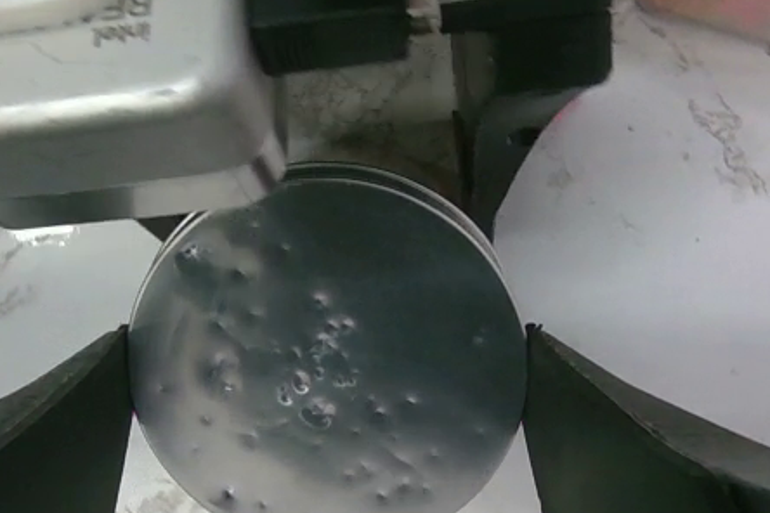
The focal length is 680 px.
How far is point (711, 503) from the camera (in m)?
0.073
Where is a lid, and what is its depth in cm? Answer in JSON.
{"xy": [326, 338], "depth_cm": 14.1}
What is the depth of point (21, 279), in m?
0.248
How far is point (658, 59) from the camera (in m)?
0.218
